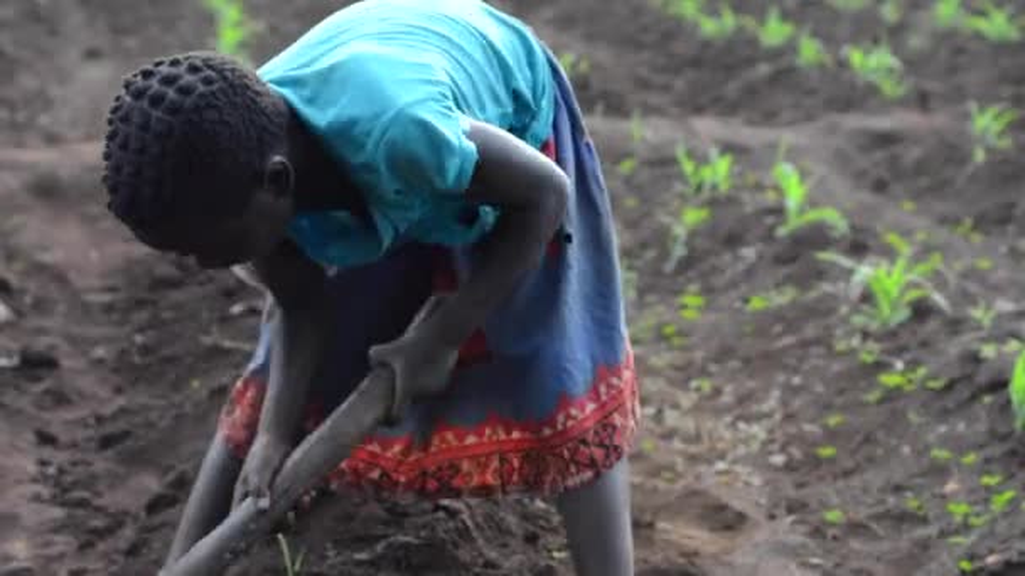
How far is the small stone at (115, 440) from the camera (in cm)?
363.5
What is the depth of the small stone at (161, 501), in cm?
325.6
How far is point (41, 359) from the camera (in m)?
3.939
